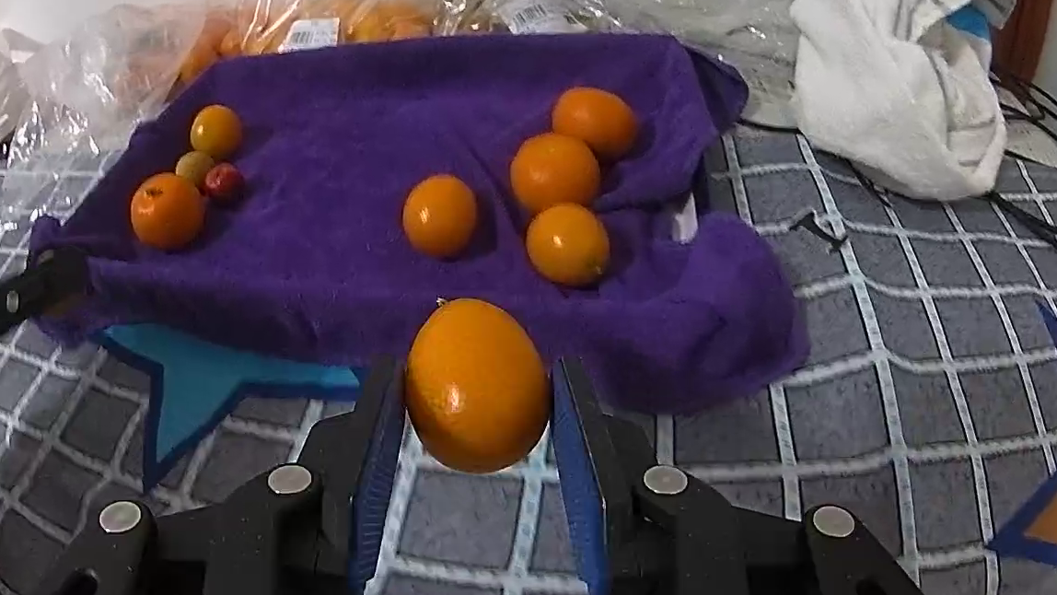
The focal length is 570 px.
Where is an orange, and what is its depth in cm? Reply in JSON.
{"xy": [473, 367], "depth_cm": 10.7}
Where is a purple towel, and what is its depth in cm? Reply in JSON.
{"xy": [719, 306], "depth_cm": 16.6}
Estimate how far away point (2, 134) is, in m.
0.44
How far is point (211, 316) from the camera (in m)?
0.22
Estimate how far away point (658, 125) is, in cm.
27.4
